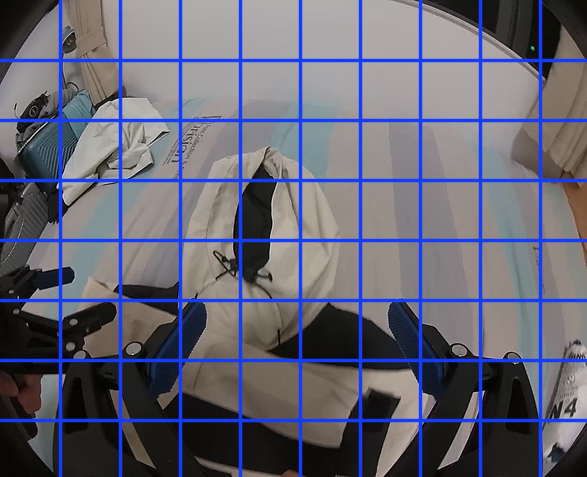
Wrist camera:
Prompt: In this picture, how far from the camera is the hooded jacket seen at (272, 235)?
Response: 290 millimetres

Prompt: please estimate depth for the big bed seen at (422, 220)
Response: 397 millimetres

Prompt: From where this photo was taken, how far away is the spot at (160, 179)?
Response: 457 millimetres

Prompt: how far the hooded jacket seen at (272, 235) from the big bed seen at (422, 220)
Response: 299 millimetres

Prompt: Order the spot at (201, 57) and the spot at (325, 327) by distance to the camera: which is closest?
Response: The spot at (325, 327)

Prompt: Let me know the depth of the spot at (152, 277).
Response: 326 millimetres

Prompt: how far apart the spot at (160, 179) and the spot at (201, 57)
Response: 453 millimetres

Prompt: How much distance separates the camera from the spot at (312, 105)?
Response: 589 millimetres

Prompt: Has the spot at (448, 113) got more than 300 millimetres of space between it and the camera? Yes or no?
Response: Yes

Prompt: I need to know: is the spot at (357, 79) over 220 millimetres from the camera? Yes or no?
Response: Yes

